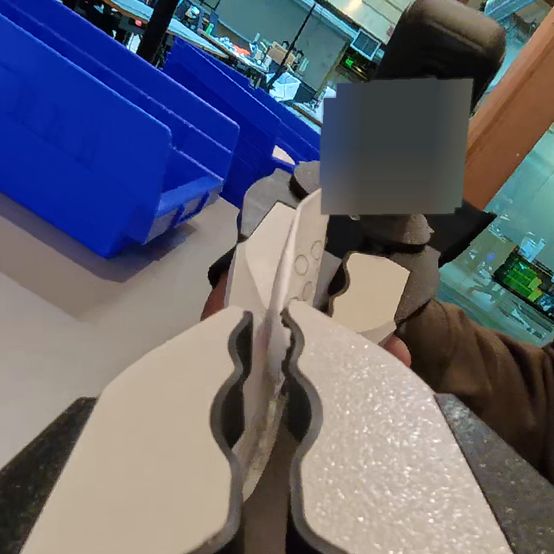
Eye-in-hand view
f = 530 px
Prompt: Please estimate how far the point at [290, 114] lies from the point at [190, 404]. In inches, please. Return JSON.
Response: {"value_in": 39.2}

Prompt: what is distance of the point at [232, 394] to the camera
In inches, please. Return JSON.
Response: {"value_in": 3.8}

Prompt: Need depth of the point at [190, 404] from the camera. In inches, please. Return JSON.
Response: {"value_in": 3.6}

